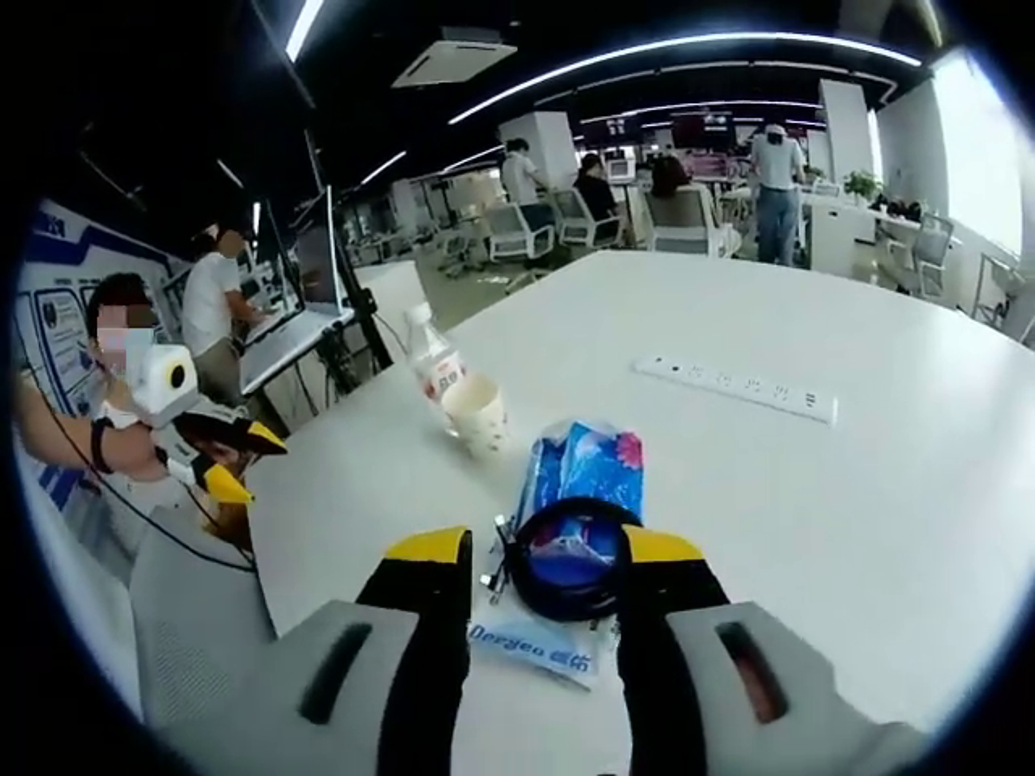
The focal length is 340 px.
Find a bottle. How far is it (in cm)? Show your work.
Pixel: (437, 362)
Endpoints: (413, 368), (457, 347)
Size in the image = sqrt((457 - 413)^2 + (368 - 347)^2) = 49 px
Real size ≈ 5.6 cm
Distance from the camera = focal length * real size / size in the image = 340 * 5.6 / 49 = 38.9 cm
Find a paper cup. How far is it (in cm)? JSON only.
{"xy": [487, 429], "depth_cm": 34.7}
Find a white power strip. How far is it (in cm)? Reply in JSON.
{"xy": [781, 396], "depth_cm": 34.1}
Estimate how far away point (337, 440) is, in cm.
47.9
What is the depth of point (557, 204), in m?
2.818
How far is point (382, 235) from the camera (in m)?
5.153
